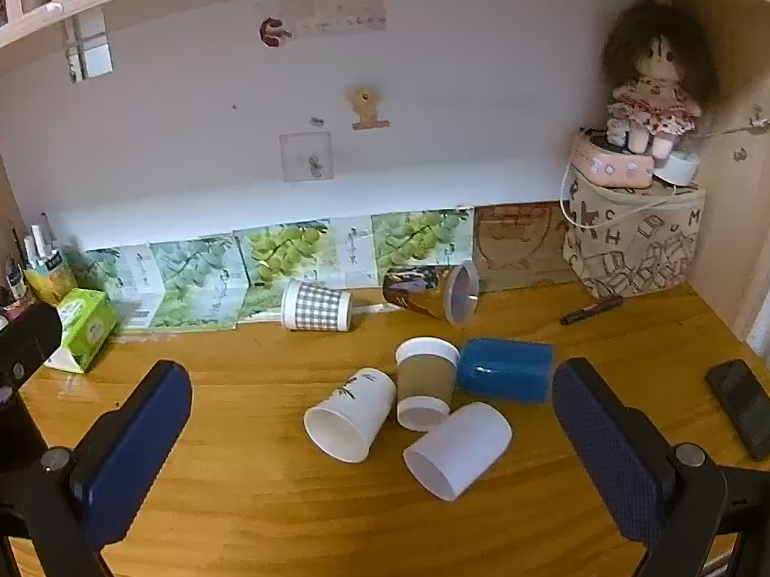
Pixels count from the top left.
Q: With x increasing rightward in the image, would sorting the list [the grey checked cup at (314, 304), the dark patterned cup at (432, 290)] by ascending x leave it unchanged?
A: yes
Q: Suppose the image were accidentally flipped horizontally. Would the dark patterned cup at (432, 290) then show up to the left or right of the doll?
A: right
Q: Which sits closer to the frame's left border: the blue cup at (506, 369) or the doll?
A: the blue cup
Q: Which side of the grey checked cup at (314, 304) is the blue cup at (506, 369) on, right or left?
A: right
